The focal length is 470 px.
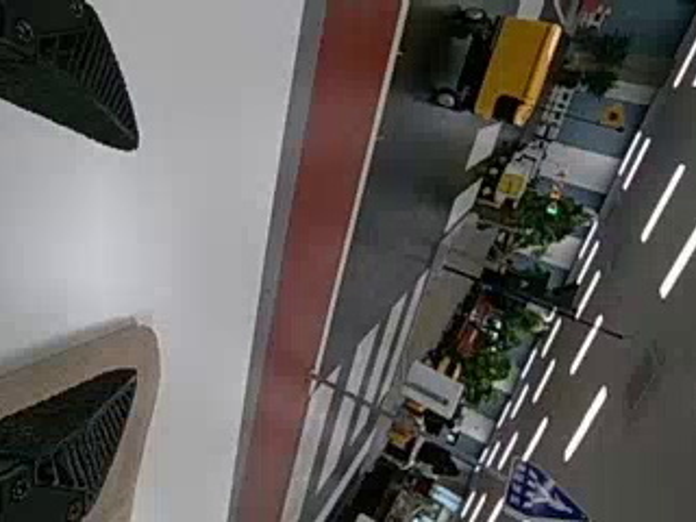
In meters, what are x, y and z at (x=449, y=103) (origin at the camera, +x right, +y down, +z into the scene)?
(0.815, -1.284, 3.875)

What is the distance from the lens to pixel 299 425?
4.00m

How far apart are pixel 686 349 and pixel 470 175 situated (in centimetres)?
377.1

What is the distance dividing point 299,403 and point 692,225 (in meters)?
5.17

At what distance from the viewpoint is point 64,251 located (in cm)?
32.5

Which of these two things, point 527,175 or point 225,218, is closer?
point 225,218

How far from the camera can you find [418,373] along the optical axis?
788.8 centimetres

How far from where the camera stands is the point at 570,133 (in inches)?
549.83

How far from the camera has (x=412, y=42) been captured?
3049mm

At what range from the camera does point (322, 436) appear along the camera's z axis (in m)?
4.84

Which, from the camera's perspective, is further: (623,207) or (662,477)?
(623,207)

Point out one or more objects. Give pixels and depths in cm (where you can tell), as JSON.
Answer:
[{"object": "blue sign", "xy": [542, 499], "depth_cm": 303.2}, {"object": "blue-grey wall", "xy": [583, 112]}, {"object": "small yellow warning sign", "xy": [612, 114], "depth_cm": 342.7}]

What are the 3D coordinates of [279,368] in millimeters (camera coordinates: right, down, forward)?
(-455, 708, 3081)

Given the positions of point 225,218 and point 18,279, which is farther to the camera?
point 225,218

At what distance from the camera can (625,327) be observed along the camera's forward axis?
269.75 inches

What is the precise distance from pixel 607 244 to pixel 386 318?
7560mm

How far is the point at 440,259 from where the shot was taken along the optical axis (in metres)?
7.12

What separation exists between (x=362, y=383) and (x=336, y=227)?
10.312 ft
